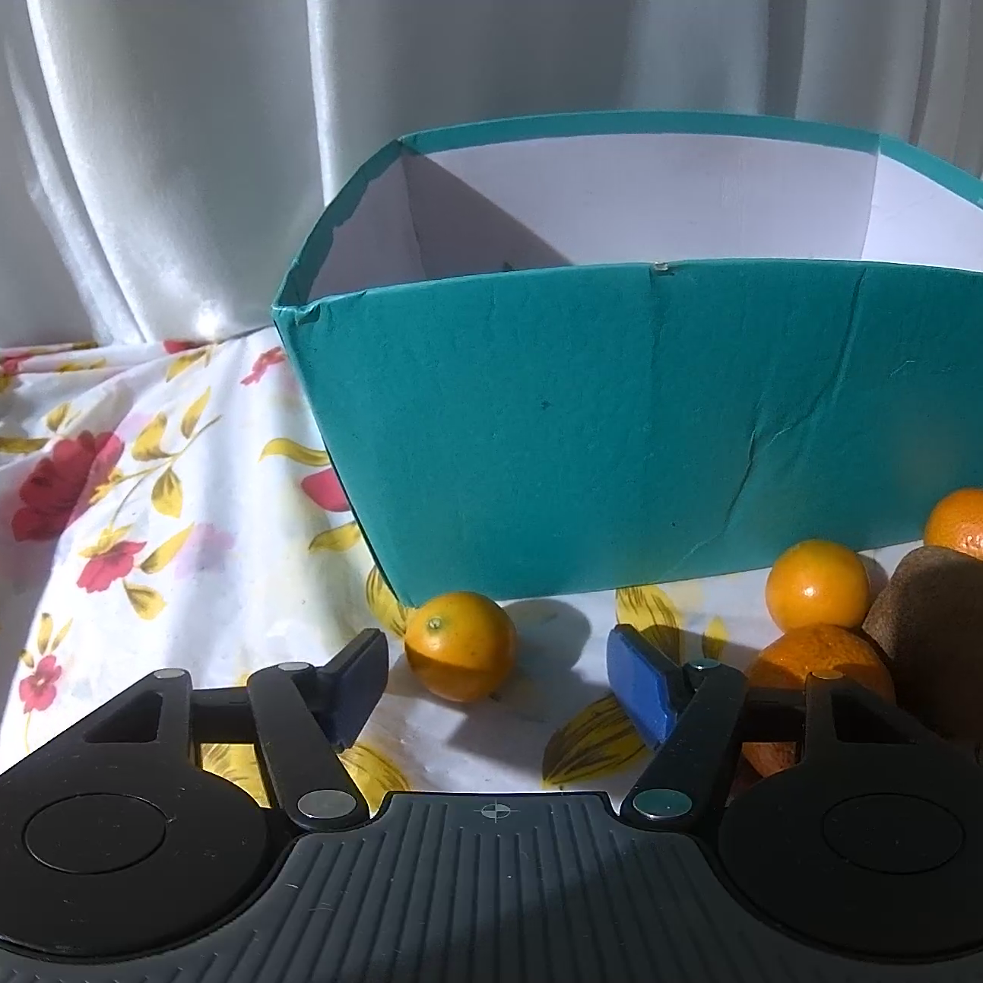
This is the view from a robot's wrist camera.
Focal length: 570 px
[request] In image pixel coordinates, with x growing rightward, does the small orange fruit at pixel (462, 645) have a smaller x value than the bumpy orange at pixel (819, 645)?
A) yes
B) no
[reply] A) yes
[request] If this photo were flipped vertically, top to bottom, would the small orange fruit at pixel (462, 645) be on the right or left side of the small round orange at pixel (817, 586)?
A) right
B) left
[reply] B) left
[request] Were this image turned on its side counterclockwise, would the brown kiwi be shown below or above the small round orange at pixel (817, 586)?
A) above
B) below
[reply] A) above
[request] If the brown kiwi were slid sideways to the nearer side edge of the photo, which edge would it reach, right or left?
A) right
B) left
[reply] A) right
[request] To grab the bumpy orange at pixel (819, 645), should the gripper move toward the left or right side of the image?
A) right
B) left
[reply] A) right
